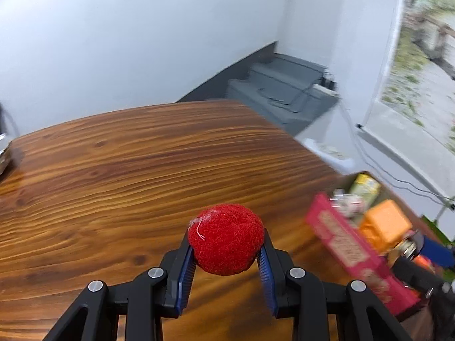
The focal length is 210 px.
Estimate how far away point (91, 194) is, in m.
0.287
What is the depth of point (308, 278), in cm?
7.7
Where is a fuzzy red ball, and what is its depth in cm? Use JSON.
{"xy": [226, 234], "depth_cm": 10.3}
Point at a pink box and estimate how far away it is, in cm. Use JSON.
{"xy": [347, 245], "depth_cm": 23.7}
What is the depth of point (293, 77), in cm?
155.8
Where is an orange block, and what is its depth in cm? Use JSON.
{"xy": [384, 225], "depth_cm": 20.1}
